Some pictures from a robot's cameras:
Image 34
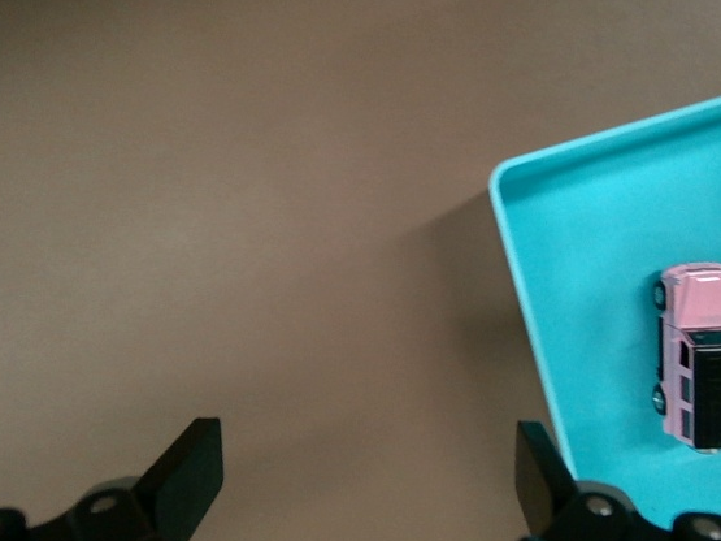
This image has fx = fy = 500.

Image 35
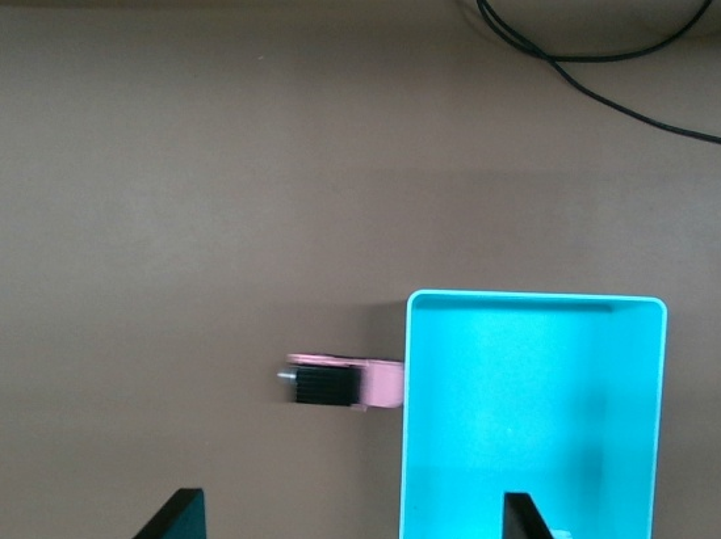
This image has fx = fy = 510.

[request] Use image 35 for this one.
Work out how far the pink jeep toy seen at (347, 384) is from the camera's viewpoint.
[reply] 21.2 inches.
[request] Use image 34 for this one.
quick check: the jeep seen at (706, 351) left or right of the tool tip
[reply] Right.
